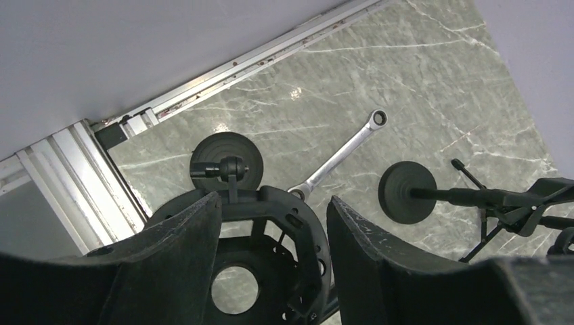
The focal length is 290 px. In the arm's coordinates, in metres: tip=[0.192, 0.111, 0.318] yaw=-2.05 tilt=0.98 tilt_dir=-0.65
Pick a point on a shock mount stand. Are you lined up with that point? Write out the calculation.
Shock mount stand: pixel (302, 237)
Going straight down, the gripper lands at: (268, 197)
Gap right in the picture ≈ 0.018 m
Gap up in the picture ≈ -0.022 m
Picture right, in the arm's axes = (cos(yaw), sin(yaw)) = (cos(-2.05), sin(-2.05)) = (-0.461, -0.887)
Picture up, in the arm's axes = (-sin(yaw), cos(yaw)) = (0.887, -0.461)
Move = gap right × picture right + gap up × picture up = 0.018 × (-0.461, -0.887) + (-0.022) × (0.887, -0.461) = (-0.028, -0.006) m
Goal = tip + move = (0.192, 0.111) + (-0.028, -0.006) = (0.164, 0.105) m
Length of the move = √((-0.028)² + (-0.006)²) = 0.029 m
Lined up (within 0.02 m)? 0.029 ≥ 0.02, so no
